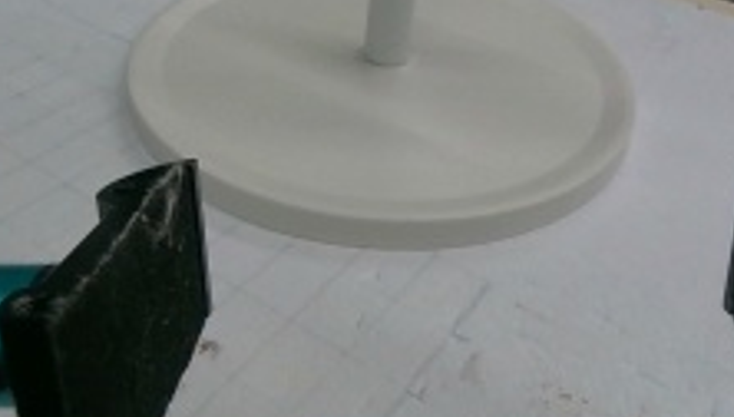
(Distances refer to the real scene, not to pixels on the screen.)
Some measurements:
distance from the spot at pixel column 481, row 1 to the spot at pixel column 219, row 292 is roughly 209 mm
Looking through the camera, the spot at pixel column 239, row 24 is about 315 mm away.
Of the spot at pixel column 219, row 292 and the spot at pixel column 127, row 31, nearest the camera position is the spot at pixel column 219, row 292.
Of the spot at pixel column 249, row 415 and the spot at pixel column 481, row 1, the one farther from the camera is the spot at pixel column 481, row 1.
